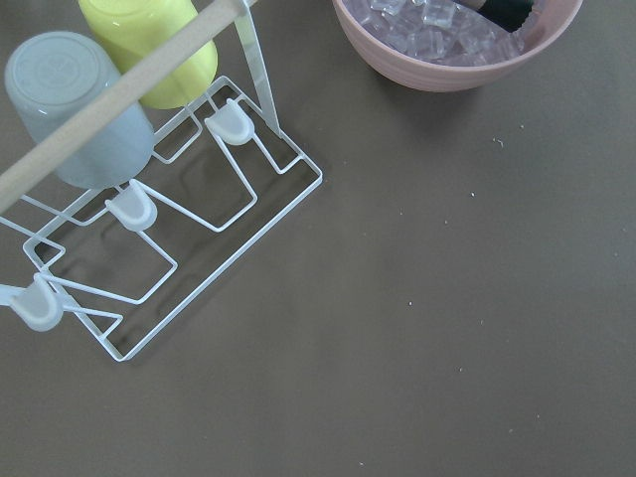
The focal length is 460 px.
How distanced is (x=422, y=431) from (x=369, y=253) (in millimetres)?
150

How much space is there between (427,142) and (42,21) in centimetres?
38.7

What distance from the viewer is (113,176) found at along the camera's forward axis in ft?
1.024

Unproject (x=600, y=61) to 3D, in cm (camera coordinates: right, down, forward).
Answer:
(26.4, -16.9, 43.0)

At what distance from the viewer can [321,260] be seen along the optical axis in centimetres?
39.8

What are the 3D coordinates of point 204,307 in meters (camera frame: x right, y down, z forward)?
(-0.097, 0.056, 0.392)

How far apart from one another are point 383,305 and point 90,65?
272 mm

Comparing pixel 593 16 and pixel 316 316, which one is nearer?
pixel 316 316

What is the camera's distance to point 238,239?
0.403m

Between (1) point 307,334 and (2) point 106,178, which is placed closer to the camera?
(2) point 106,178

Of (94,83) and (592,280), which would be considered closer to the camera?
(94,83)

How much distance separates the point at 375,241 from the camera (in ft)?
1.315

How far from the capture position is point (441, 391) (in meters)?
0.377

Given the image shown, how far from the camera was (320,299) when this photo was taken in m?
0.392

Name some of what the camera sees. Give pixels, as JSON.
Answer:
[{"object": "wire rack", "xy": [150, 229]}]

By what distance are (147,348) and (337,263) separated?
17.4 cm

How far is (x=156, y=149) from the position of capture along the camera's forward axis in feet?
1.373

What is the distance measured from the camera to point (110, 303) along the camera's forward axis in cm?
39.5
